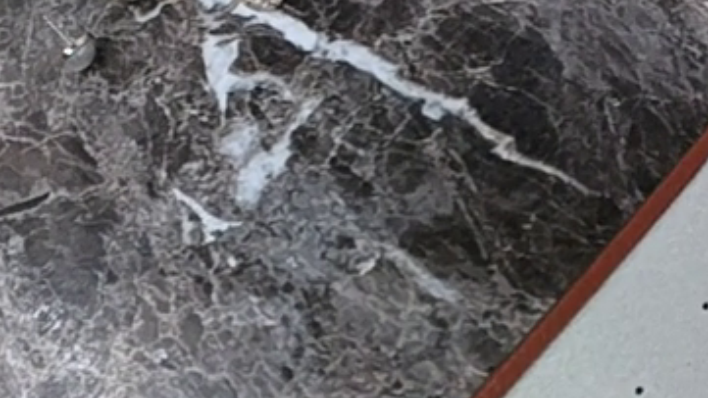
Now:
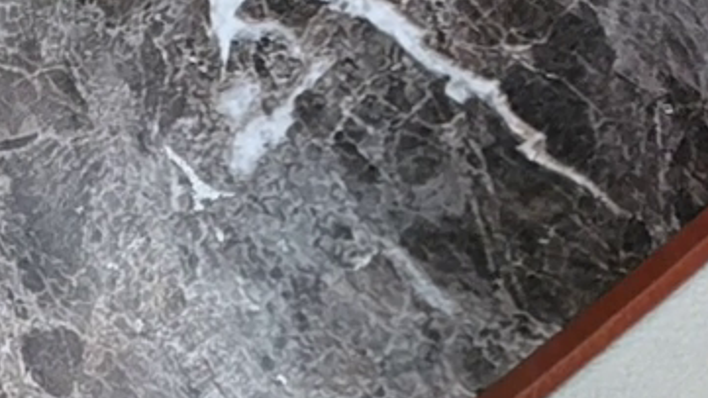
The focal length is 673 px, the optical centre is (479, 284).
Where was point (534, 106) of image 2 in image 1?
[501, 115]
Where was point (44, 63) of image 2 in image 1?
[51, 131]
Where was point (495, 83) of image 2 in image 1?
[464, 100]
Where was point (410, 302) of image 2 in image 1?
[415, 297]
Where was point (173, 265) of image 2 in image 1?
[188, 295]
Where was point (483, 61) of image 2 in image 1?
[451, 84]
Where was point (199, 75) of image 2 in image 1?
[200, 124]
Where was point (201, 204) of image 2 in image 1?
[211, 236]
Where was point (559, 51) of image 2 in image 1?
[515, 68]
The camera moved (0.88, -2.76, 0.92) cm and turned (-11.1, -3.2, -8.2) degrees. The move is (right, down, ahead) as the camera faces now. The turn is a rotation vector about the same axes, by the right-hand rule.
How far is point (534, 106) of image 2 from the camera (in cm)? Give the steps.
Match in image 1: (501, 115)
Lens distortion: small
Without the rotation = (501, 115) rotated by (11.1, 3.2, 8.2) degrees = (577, -25)
Parallax in y = -25 - 106 = -131 px
Pixels from centre = -25 - 284 = -309 px
Depth = (focal length · move down - pixels from centre · move ahead) / parallax = (673 · (-2.76) - (-309) · 0.92) / (-131) = (-1857.48 - (-284.28)) / (-131) = -1573.2 / (-131) = 12.0 cm
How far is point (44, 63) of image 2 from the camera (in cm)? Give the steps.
Match in image 1: (51, 131)
Lens distortion: too large to triangulate
Depth by eye ≈ 12.2 cm
